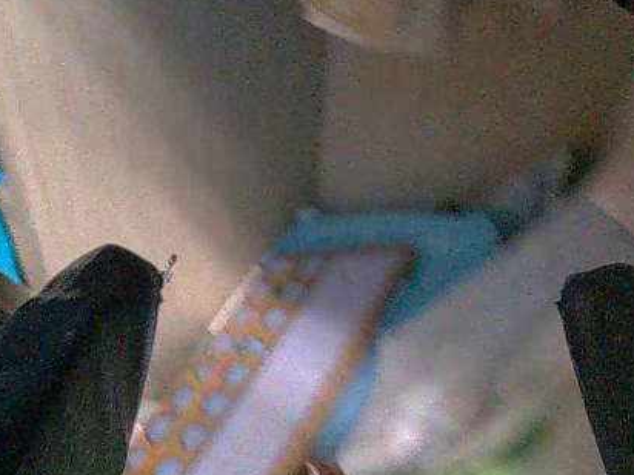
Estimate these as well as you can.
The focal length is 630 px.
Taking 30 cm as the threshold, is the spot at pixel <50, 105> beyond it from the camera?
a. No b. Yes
b.
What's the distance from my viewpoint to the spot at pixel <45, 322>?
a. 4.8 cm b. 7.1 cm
b.
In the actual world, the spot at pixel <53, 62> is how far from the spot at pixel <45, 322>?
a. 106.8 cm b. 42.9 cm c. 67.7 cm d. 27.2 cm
b.
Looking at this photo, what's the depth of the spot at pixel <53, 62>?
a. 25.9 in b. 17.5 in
b.
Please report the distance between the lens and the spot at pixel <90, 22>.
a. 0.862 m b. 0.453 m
b.
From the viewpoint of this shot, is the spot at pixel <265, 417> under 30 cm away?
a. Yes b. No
b.
